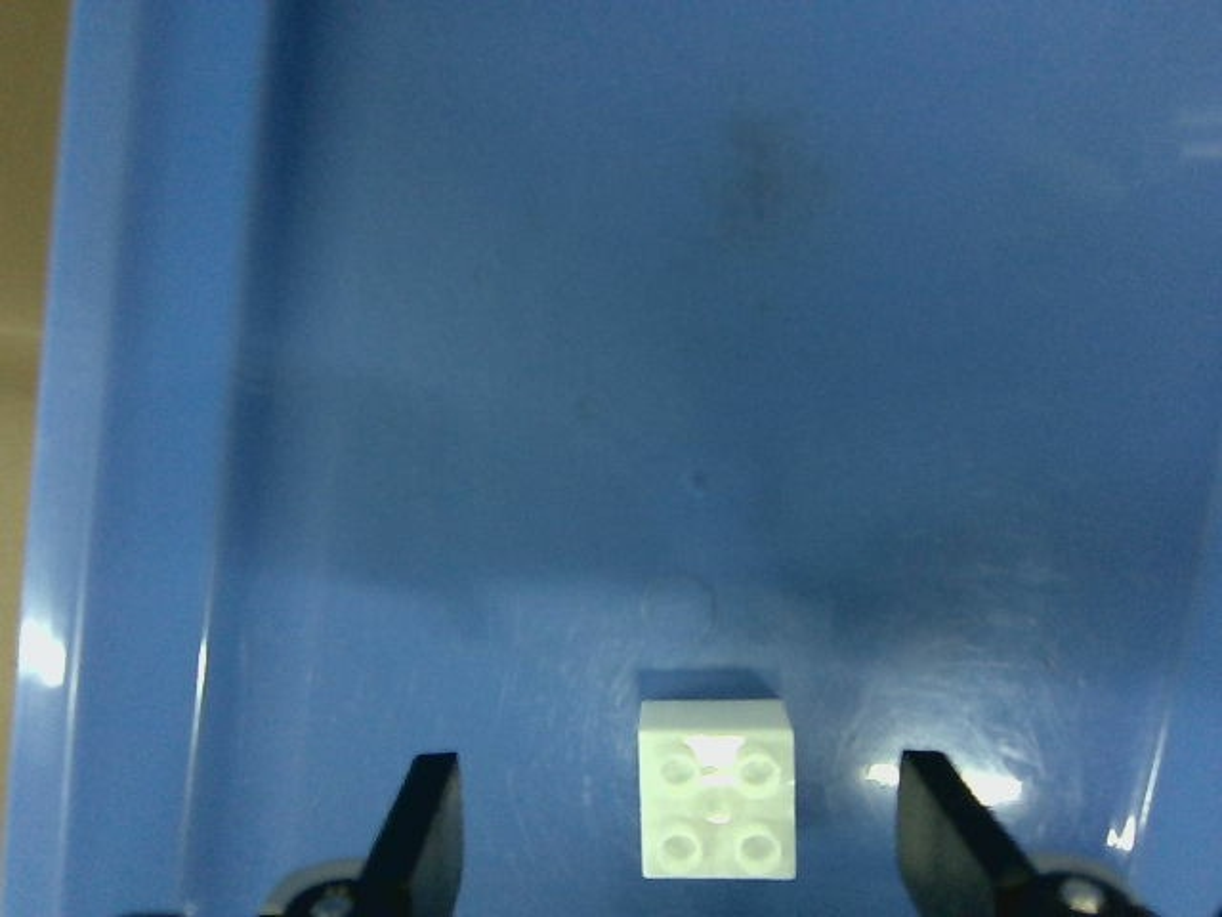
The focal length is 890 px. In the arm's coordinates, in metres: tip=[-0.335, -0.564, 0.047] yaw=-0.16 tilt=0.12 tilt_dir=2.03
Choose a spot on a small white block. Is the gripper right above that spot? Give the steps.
Small white block: pixel (716, 788)
Where the gripper would land: (684, 730)
Error right in the picture ≈ 0.007 m
Error up in the picture ≈ -0.012 m
Picture right, in the arm's axes = (cos(yaw), sin(yaw)) = (cos(-0.16), sin(-0.16)) = (0.987, -0.159)
Picture up, in the arm's axes = (-sin(yaw), cos(yaw)) = (0.159, 0.987)
Move = error right × picture right + error up × picture up = 0.007 × (0.987, -0.159) + (-0.012) × (0.159, 0.987) = (0.005, -0.013) m
New position = tip + move = (-0.335, -0.564) + (0.005, -0.013) = (-0.330, -0.577) m
Distance to move = √(0.005² + (-0.013)²) = 0.014 m
Lined up (within 0.02 m)? 0.014 < 0.02, so yes
